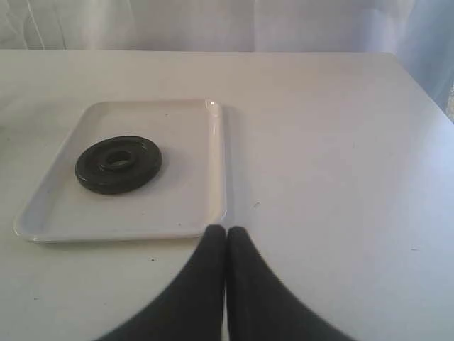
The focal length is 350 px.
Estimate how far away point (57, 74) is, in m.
0.650
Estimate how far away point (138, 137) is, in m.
0.441
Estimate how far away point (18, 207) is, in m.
0.376
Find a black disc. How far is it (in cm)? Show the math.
Pixel: (117, 165)
Opposite edges: (76, 165), (160, 165)
Size in the image = 160 - 76 = 84 px
Actual size ≈ 9.3 cm
Distance from the camera = focal length · actual size / size in the image = 350 · 9.3 / 84 = 38.8 cm
